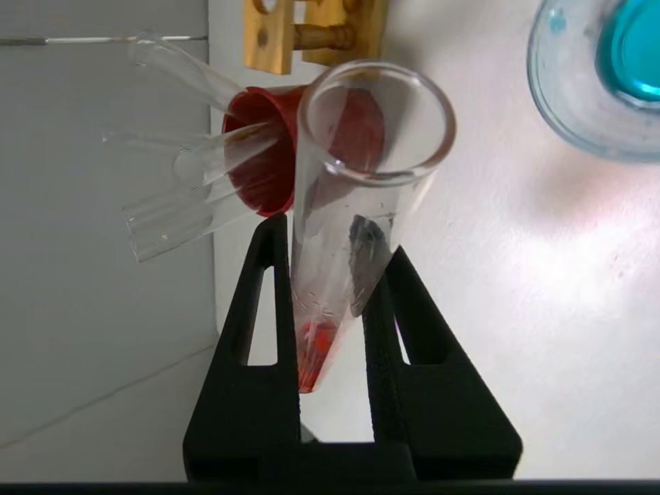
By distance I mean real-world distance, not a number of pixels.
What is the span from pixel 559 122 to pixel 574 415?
172 mm

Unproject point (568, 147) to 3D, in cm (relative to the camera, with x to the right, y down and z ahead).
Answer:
(12.2, -5.1, 24.0)

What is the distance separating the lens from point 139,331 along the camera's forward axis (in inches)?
20.91

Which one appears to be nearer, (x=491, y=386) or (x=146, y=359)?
(x=491, y=386)

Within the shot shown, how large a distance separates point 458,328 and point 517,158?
0.410ft

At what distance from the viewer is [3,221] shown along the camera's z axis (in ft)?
1.21

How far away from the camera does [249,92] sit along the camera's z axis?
273 mm

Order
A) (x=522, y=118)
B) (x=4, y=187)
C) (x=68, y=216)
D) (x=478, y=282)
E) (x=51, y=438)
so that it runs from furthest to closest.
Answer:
(x=51, y=438)
(x=68, y=216)
(x=4, y=187)
(x=478, y=282)
(x=522, y=118)

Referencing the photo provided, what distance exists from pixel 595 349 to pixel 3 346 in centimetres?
50.1

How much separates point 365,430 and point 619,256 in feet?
0.93

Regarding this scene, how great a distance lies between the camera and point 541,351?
28.2 centimetres

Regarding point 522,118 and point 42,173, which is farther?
point 42,173

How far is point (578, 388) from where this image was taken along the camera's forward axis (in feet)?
0.90

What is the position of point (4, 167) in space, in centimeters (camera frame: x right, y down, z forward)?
(-27.9, -6.9, 35.1)

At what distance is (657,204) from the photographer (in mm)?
220

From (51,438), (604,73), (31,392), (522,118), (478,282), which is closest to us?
(604,73)

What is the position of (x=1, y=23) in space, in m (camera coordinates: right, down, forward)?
(-0.250, -0.171, 0.310)

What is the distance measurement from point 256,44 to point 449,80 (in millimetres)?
117

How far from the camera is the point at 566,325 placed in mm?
268

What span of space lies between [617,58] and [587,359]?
6.23 inches

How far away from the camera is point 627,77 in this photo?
21.1 cm

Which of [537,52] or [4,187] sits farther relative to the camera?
[4,187]

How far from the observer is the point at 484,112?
10.46 inches
